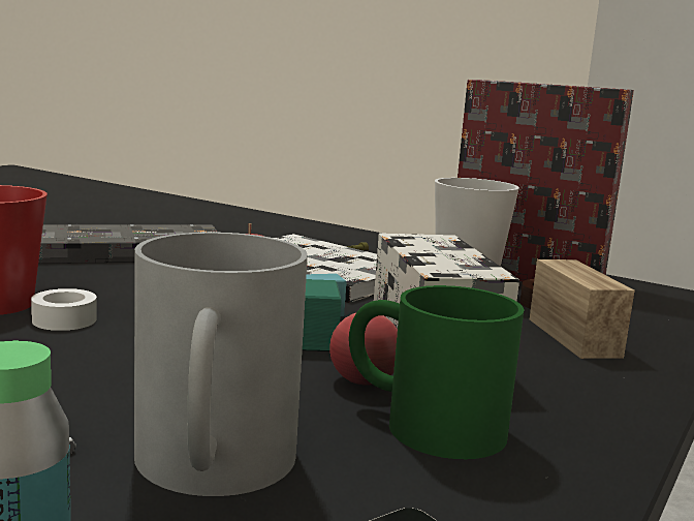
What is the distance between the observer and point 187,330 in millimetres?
369

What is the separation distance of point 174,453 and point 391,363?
180 millimetres

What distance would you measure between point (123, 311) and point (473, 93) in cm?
42.0

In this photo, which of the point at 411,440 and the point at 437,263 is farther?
the point at 437,263

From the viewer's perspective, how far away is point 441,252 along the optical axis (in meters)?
0.596

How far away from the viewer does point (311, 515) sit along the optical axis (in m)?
0.379

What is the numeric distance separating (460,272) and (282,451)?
0.196 meters

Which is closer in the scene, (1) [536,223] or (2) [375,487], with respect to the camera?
(2) [375,487]

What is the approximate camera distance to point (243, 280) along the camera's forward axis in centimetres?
36.5

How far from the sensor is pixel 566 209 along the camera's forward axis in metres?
0.806

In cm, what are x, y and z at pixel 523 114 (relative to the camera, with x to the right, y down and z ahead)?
(17.8, -14.8, 80.6)

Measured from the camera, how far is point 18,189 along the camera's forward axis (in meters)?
0.667

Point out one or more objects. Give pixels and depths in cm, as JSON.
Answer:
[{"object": "bottle", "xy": [10, 438], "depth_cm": 28.1}, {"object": "mug", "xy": [241, 360], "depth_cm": 37.5}]

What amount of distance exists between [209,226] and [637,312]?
1.532 feet

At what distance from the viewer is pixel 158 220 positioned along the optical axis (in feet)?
3.356

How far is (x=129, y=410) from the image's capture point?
474mm

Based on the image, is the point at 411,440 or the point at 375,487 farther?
the point at 411,440

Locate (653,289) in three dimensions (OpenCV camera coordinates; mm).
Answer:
(325, 31, 848)
